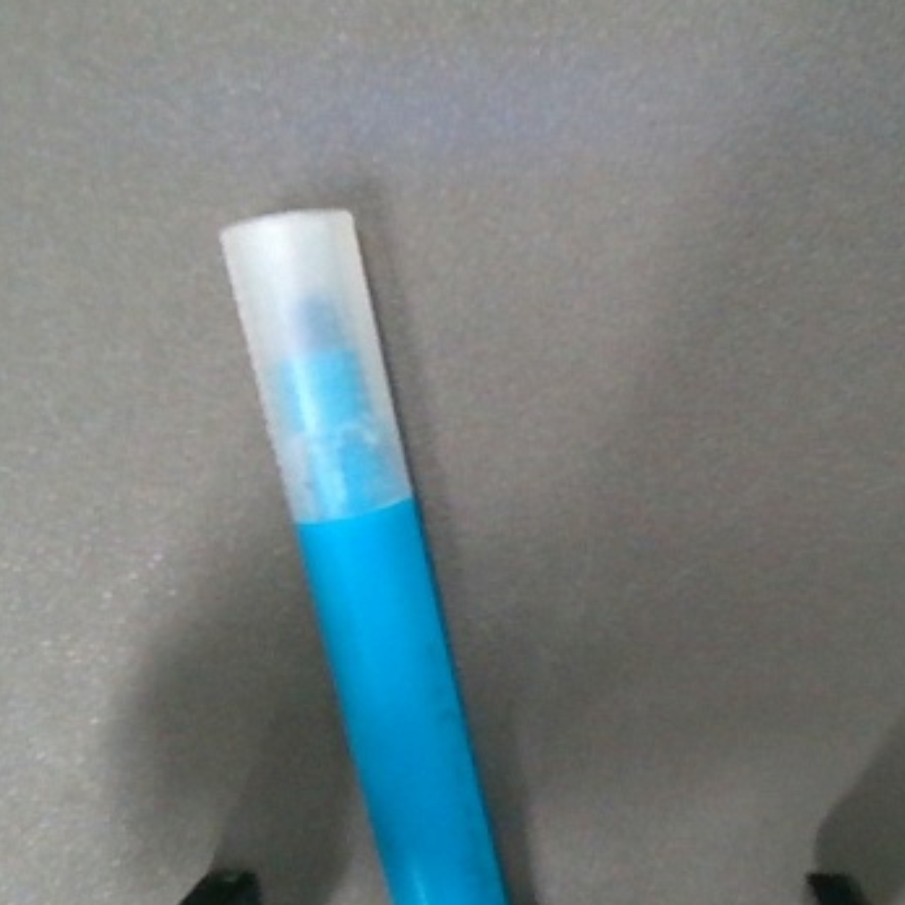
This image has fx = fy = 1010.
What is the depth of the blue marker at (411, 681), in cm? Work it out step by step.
True span ≈ 1.4 cm
Edges: (339, 698), (451, 673)
Apparent span = √((451 − 339)² + (698 − 673)²) = 115 px
Distance = focal length × true span ÷ apparent span = 1010 × 1.4 ÷ 115 = 12.3 cm
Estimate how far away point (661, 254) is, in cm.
12.7
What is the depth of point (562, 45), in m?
0.12
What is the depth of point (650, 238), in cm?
12.6
